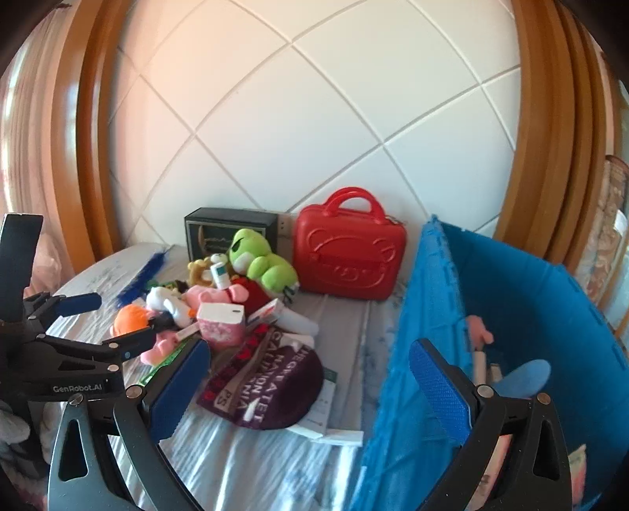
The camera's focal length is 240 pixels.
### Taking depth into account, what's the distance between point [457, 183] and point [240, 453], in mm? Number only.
870

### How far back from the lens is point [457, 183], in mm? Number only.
625

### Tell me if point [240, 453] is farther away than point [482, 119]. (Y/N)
N

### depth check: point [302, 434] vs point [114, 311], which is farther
point [114, 311]

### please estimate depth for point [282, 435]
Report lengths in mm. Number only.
337

